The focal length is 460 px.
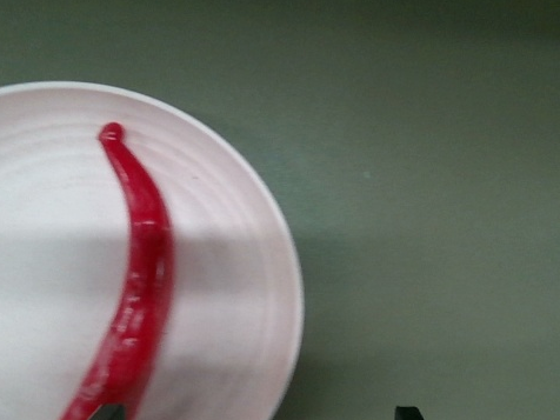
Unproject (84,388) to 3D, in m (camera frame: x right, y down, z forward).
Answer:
(-0.093, 0.085, 0.211)

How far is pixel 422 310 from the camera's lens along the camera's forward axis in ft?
0.81

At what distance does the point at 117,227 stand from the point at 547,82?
25.2 centimetres

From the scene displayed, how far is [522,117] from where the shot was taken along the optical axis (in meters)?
0.26

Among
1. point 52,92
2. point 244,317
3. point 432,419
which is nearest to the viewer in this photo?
point 52,92

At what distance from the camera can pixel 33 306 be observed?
0.690 ft

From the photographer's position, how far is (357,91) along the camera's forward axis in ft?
0.81

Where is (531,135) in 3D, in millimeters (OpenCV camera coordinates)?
(145, -43, 263)

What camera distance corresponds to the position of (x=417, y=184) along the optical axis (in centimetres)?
24.9

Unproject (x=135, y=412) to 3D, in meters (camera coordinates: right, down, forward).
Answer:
(-0.070, 0.098, 0.215)

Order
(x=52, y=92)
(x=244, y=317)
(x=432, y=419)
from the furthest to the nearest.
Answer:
(x=432, y=419) > (x=244, y=317) > (x=52, y=92)

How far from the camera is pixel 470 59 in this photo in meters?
0.26

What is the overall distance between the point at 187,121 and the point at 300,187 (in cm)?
6.7

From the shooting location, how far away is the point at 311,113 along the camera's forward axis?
0.789 feet

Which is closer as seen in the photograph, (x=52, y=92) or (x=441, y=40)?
(x=52, y=92)

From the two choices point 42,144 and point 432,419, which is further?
point 432,419

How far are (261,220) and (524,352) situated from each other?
6.91 inches

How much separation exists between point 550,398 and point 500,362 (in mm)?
41

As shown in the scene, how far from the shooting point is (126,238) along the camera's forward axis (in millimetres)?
220

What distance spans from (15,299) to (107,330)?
0.141ft

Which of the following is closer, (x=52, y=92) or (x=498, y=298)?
(x=52, y=92)

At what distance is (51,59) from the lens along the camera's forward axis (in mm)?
220

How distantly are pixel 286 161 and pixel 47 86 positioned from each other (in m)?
0.11
